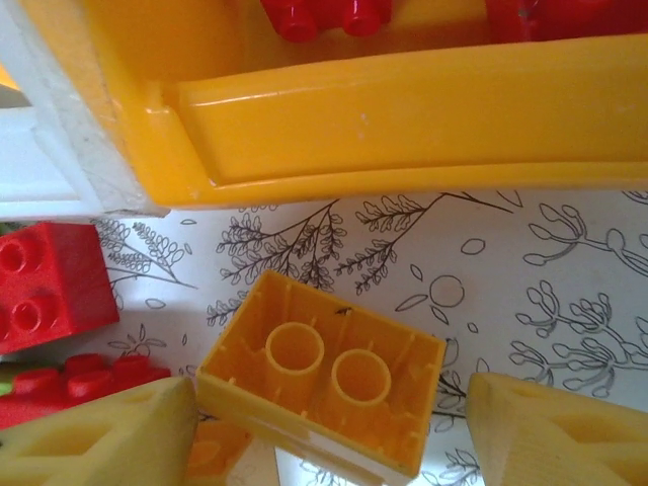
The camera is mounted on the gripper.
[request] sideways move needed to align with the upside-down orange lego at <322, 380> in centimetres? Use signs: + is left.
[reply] +0.2
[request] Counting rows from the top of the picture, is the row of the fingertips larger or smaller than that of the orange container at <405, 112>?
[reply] larger
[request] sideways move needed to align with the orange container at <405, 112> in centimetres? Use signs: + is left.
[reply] -1.2
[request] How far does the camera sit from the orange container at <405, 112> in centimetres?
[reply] 6.7
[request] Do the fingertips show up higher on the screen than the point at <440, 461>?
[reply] yes
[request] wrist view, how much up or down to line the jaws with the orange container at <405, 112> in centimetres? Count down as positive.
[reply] -6.3
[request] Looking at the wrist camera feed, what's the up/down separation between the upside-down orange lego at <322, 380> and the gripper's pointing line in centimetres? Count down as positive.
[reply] -0.3
